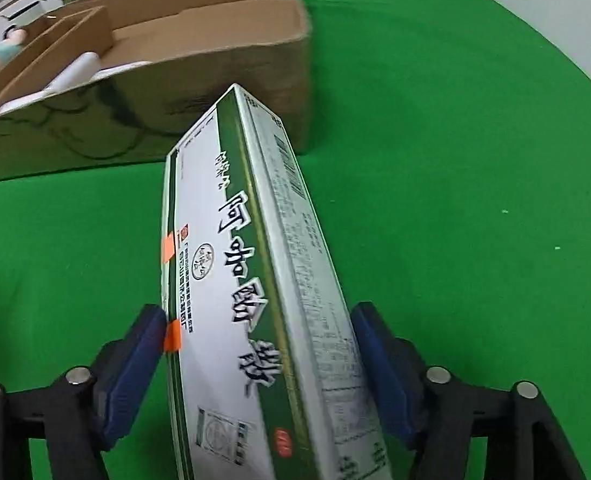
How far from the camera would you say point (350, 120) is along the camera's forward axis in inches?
8.91

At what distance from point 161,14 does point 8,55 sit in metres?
0.251

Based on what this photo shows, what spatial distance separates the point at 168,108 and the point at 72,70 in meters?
0.170

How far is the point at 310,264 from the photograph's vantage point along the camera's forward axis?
4.12 inches

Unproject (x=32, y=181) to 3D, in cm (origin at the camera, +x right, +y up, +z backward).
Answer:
(-21.5, 4.6, -20.8)

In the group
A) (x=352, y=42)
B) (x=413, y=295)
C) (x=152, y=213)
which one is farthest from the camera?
(x=352, y=42)

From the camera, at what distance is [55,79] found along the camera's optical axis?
221 mm

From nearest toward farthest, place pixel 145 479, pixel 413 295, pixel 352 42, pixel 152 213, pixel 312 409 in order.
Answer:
pixel 312 409 → pixel 145 479 → pixel 413 295 → pixel 152 213 → pixel 352 42

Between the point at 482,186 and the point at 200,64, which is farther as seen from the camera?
the point at 482,186

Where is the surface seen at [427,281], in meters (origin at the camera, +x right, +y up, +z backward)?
(0.065, -0.021, -0.155)

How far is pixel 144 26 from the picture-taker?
1.257 feet

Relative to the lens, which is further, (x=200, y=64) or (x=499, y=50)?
(x=499, y=50)

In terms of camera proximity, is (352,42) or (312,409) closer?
(312,409)

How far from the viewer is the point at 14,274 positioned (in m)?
0.160

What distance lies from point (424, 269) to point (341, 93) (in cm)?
16.0

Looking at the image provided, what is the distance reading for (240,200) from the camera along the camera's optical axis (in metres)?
0.113

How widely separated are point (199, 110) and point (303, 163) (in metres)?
0.071

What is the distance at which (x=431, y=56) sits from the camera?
293mm

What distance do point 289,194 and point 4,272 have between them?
201 millimetres

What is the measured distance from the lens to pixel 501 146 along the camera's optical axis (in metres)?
0.210

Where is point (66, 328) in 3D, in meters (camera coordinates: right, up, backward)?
(-0.120, -0.050, -0.142)

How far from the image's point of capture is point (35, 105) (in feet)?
0.534

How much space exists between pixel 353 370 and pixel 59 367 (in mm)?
144
